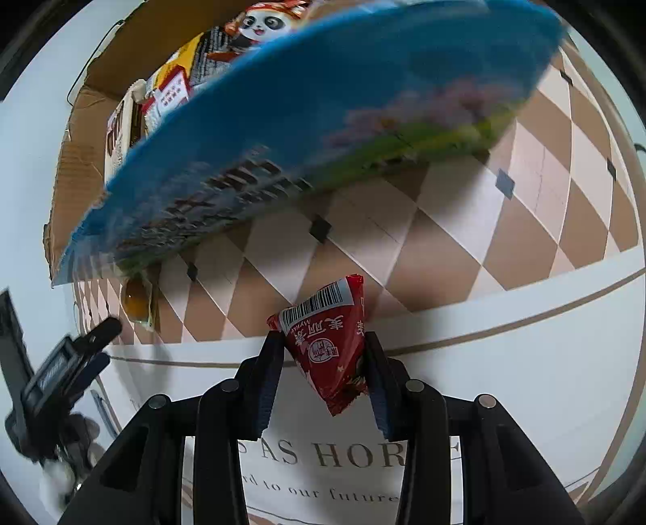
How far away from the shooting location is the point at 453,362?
0.125 m

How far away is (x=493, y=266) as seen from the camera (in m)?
0.115

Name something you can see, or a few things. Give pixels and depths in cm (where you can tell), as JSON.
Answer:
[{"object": "cardboard box", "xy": [282, 133]}, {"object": "red triangular snack packet", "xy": [329, 343], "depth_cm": 9.7}]

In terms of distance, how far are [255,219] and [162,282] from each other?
0.124 meters

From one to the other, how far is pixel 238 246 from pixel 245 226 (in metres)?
0.015

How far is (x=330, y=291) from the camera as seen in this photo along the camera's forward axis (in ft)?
0.352

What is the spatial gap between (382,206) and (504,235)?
74 mm

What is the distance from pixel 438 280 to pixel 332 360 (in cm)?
7.5

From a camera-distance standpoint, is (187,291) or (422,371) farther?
(187,291)

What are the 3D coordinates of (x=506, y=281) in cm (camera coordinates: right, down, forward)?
(10.5, 0.5, 11.3)

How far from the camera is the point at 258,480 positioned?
189mm

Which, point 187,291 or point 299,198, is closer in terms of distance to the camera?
point 299,198

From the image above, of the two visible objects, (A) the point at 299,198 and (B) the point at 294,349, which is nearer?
(B) the point at 294,349

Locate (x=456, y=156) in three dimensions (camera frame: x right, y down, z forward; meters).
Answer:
(0.077, -0.066, 0.115)

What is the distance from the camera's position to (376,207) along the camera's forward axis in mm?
136

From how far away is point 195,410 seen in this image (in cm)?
6.3

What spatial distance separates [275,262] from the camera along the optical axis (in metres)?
0.160

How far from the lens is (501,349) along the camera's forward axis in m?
0.114
